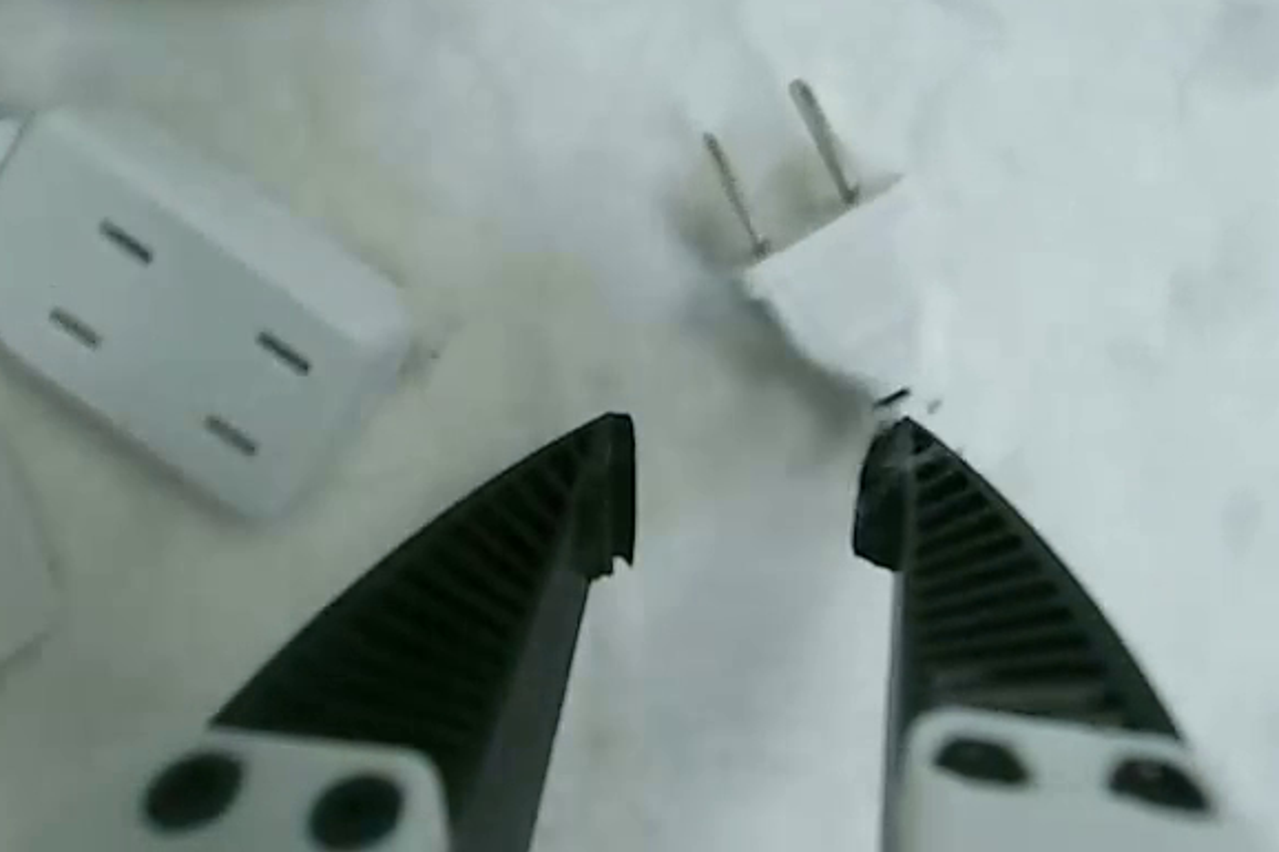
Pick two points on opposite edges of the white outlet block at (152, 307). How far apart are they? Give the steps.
Actual size ≈ 3.7 cm
Opposite edges: (82, 408), (242, 180)
Size in the image = sqrt((242 - 82)^2 + (408 - 180)^2) = 279 px
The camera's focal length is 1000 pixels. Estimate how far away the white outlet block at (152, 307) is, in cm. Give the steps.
Depth = focal length * actual size / size in the image = 1000 * 3.7 / 279 = 13.3 cm
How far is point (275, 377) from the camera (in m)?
0.133
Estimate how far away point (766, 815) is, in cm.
14.6
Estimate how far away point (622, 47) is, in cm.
13.6
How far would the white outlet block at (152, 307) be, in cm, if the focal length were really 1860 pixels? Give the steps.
Depth = focal length * actual size / size in the image = 1860 * 3.7 / 279 = 24.7 cm
